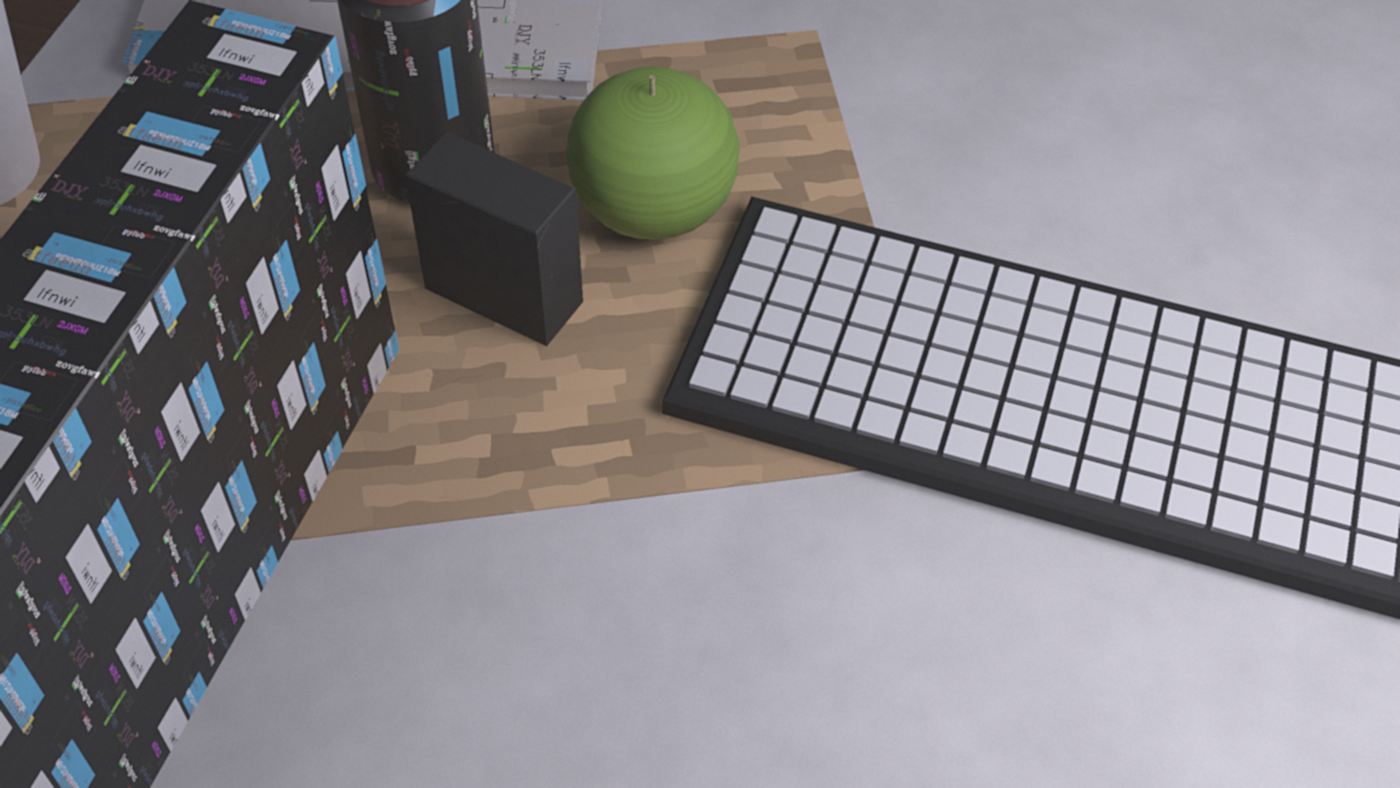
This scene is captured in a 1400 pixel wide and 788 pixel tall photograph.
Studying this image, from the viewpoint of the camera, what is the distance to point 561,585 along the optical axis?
70.4 centimetres

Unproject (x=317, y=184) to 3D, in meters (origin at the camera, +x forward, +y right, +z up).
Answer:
(0.646, -0.145, 0.079)

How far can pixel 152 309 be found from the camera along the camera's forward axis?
21.76 inches

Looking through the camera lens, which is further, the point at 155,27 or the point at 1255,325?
the point at 155,27

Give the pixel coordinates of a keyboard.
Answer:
(1055, 400)

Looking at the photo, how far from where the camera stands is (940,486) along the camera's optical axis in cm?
72.8

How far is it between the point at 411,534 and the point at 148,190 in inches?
7.89

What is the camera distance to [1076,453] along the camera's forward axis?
72.7 centimetres

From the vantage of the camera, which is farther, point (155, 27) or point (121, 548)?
point (155, 27)

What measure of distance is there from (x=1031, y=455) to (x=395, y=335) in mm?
286

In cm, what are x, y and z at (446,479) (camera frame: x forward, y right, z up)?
(73.4, -10.9, -3.7)

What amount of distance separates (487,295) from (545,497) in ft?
0.34

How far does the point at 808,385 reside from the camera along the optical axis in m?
0.74

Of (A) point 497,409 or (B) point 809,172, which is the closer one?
(A) point 497,409

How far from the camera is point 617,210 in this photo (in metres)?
0.78

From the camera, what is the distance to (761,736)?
2.179 feet

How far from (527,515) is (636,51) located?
0.29 metres

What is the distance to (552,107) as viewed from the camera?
2.862 ft
